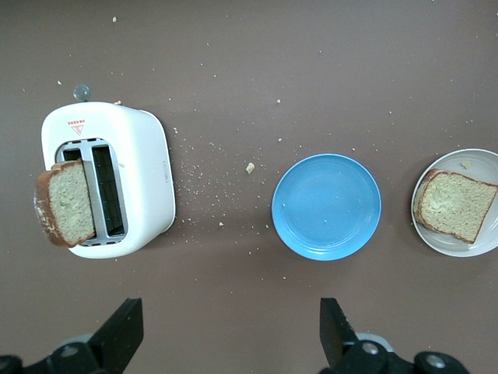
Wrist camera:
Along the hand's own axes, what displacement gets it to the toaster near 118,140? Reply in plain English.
It's 6.7 in left, 4.2 in up and 9.9 in forward.
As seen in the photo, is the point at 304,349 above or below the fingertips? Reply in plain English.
In the photo, the point at 304,349 is below the fingertips.
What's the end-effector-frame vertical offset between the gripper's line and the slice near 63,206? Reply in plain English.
Approximately 0.9 in up.
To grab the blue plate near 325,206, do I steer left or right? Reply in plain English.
It's right for the blue plate near 325,206.
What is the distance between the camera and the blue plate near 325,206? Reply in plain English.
22.2 in.
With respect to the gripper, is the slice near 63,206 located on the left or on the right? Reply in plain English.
left
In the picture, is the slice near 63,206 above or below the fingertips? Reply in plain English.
In the picture, the slice near 63,206 is above the fingertips.
